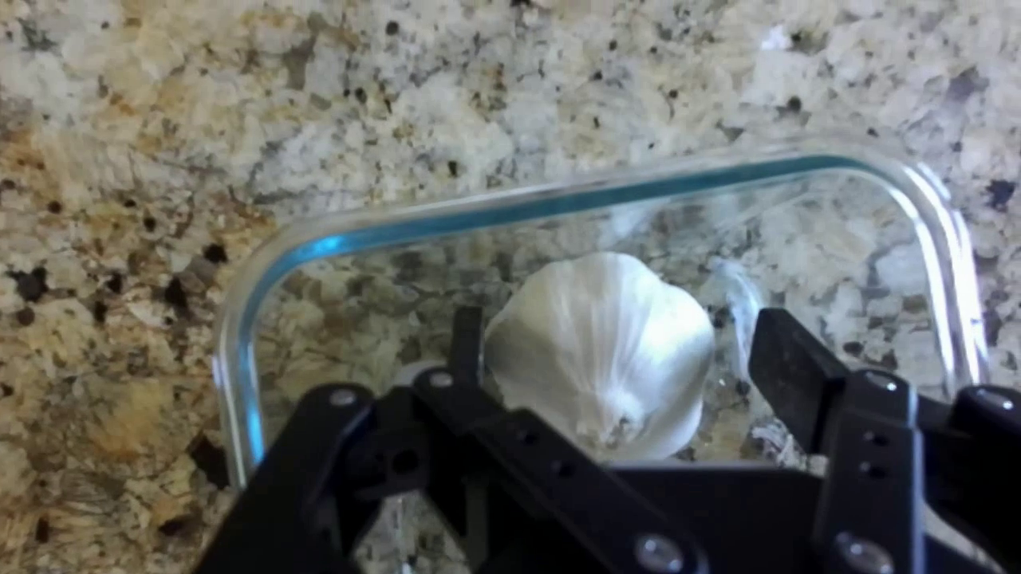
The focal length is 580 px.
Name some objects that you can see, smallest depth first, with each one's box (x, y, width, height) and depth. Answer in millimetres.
white garlic bulb: [485, 253, 229, 208], 144 mm
clear glass container: [214, 139, 773, 349], 189 mm

